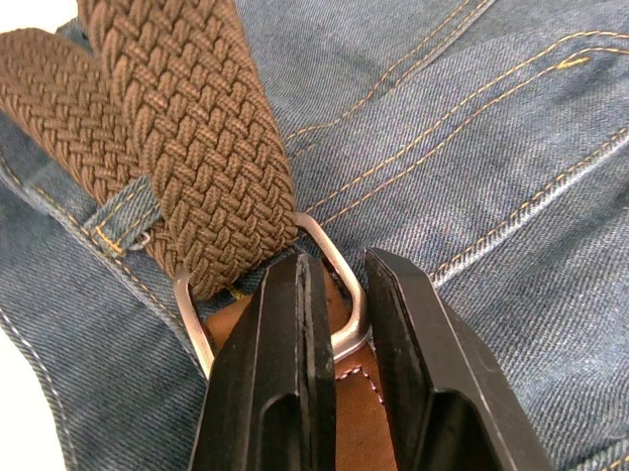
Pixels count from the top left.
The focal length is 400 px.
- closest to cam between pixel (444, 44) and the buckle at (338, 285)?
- The buckle at (338, 285).
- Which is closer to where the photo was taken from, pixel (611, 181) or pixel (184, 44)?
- Pixel (184, 44).
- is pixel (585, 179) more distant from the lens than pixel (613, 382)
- Yes.
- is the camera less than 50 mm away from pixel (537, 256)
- No.
